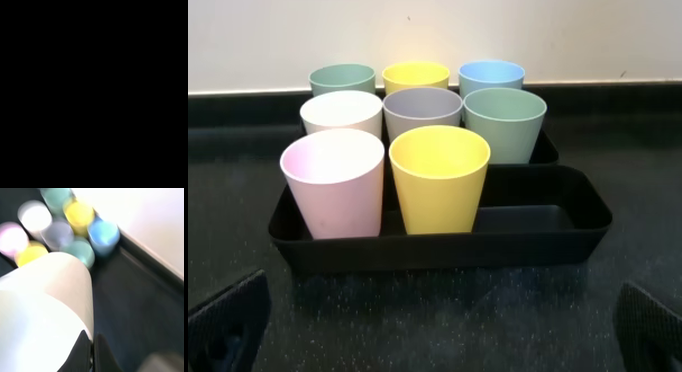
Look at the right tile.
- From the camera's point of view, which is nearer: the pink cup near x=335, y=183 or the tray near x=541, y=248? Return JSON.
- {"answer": "pink cup"}
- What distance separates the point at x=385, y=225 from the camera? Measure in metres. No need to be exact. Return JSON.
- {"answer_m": 0.33}
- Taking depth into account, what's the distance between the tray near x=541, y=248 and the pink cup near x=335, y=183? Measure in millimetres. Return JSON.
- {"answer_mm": 158}
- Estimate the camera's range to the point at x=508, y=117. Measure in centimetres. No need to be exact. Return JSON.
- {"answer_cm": 37}
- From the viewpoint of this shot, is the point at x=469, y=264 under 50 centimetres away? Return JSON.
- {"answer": true}
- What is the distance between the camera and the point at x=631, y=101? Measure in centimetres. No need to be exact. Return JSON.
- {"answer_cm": 50}
